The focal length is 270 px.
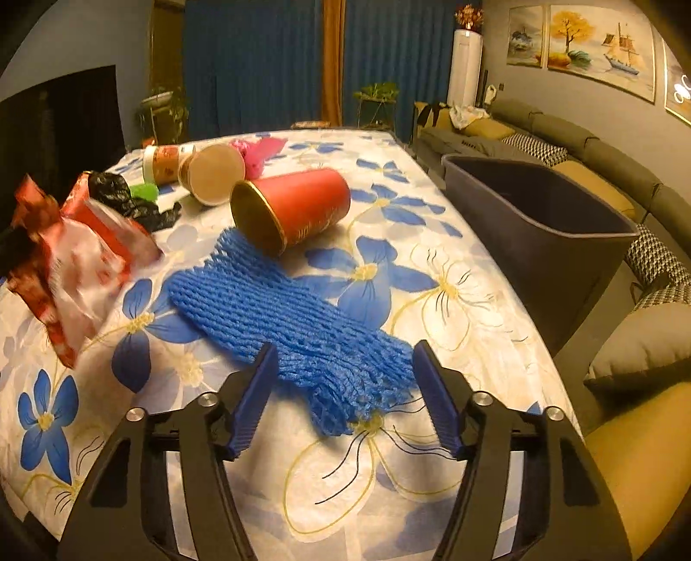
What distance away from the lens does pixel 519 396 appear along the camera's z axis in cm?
12.3

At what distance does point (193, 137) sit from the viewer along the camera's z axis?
8.978 ft

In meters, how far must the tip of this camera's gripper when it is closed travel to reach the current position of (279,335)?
0.038

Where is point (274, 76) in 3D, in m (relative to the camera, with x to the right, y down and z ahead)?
(-0.821, -2.451, 2.406)

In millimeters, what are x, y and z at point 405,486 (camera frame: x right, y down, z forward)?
(28, 92, 93)

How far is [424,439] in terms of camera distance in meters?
0.110

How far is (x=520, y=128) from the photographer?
1732mm

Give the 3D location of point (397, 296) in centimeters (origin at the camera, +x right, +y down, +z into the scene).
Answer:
(3.8, 1.0, 18.2)

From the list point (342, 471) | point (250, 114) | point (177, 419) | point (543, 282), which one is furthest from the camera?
point (250, 114)

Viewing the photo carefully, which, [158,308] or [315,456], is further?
[158,308]

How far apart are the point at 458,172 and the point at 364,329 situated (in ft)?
0.773

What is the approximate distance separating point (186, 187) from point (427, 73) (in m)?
3.518

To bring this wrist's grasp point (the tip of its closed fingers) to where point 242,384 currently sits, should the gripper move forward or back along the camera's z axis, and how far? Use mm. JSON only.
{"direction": "back", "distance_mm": 46}

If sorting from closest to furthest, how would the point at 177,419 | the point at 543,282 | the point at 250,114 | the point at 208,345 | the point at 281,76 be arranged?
1. the point at 177,419
2. the point at 208,345
3. the point at 543,282
4. the point at 281,76
5. the point at 250,114

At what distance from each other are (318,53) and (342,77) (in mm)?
437

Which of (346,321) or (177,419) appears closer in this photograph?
(177,419)

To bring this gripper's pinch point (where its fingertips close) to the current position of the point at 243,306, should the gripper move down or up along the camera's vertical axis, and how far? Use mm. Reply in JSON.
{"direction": "up", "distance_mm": 22}

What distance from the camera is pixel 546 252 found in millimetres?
171

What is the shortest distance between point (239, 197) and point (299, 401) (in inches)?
6.24

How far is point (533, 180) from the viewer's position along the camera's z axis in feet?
1.139

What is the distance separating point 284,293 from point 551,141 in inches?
92.80

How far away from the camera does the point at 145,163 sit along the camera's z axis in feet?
0.950

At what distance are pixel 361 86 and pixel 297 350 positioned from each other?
3.453 metres

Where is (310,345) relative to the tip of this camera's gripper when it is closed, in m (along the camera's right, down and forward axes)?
(-0.018, -0.004, 0.006)

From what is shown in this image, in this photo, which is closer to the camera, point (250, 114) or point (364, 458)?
point (364, 458)

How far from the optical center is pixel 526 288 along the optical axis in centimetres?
19.9

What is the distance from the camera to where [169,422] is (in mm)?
62
